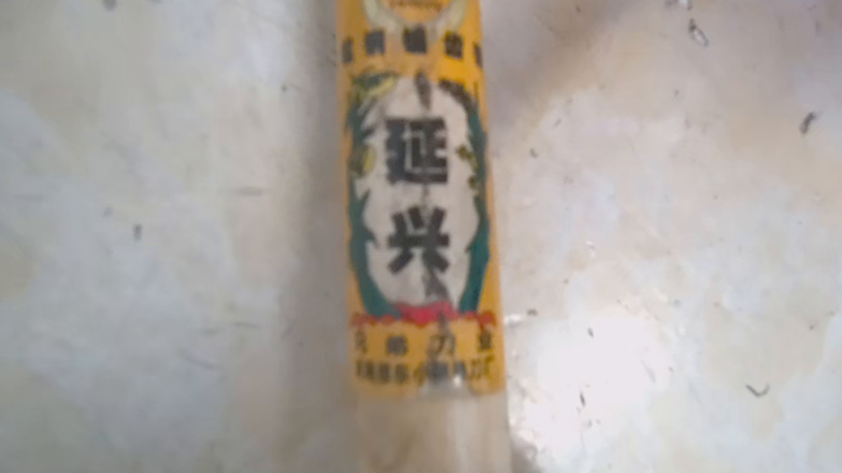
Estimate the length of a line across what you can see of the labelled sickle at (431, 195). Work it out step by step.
True size: about 2.0 cm
Edges: (346, 201), (490, 191)
Apparent size = sqrt((490 - 346)^2 + (201 - 191)^2) = 144 px
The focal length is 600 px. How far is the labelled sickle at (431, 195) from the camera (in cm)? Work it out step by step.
Distance from the camera = focal length * true size / apparent size = 600 * 2.0 / 144 = 8.3 cm
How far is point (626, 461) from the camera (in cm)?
11.1
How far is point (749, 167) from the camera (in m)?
0.117
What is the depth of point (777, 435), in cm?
12.2
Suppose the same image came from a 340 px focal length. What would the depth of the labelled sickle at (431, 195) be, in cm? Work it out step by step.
Distance from the camera = focal length * true size / apparent size = 340 * 2.0 / 144 = 4.7 cm
